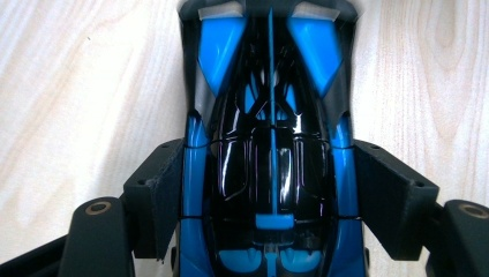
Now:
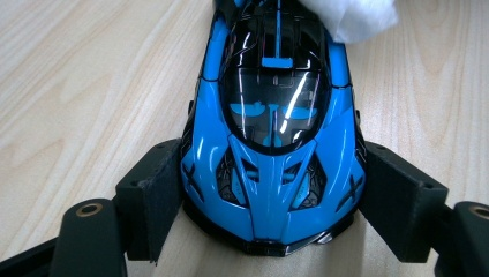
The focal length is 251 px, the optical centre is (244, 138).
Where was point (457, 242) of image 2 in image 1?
on the gripper
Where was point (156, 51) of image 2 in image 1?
[121, 136]
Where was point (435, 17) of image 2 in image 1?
[447, 53]
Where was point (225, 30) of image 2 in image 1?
[205, 143]
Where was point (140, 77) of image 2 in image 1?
[108, 178]
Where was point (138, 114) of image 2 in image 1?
hidden
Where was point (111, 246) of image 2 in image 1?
on the gripper
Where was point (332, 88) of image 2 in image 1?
[341, 218]
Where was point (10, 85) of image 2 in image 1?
out of view
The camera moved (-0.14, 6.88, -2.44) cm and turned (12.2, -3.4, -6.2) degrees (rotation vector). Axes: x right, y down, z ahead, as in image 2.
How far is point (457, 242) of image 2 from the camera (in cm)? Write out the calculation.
In image 1: it moves with the camera, so can't triangulate
Estimated depth ~ 5.4 cm
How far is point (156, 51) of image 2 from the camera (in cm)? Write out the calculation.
In image 1: (121, 136)
Lens distortion: small
Without the rotation = (121, 136) rotated by (-12.2, 3.4, 6.2) degrees = (135, 177)
Shift in y = 177 - 51 = 126 px
Pixels from centre = 177 - 138 = 39 px
Depth = (focal length * move down - pixels from centre * move ahead) / shift = (251 * 6.88 - 39 * (-2.44)) / 126 = (1726.88 - (-95.16)) / 126 = 1822.04 / 126 = 14.5 cm
